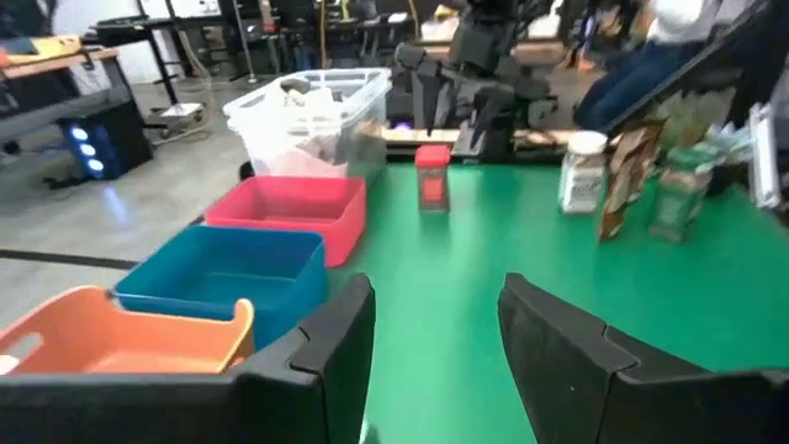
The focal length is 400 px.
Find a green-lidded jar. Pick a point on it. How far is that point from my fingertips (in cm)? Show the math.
Where the fingertips would meet: at (435, 295), depth ≈ 11.0 cm
Green-lidded jar: at (686, 176), depth ≈ 48.0 cm
Ahead = object depth - fingertip depth = 48.0 - 11.0 = 37.0 cm
Right of the fingertips ≈ 33.9 cm
Down from the fingertips ≈ -7.8 cm
Distance = sqrt(ahead^2 + right^2 + down^2) = sqrt(37.0^2 + 33.9^2 + (-7.8)^2) = 50.8 cm
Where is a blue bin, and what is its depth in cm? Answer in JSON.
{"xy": [217, 265], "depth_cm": 51.4}
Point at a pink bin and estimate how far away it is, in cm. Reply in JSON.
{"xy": [275, 202], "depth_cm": 61.4}
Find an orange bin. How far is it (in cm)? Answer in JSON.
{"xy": [94, 338], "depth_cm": 38.1}
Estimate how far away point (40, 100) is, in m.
2.982
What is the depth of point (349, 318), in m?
0.077
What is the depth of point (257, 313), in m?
0.350
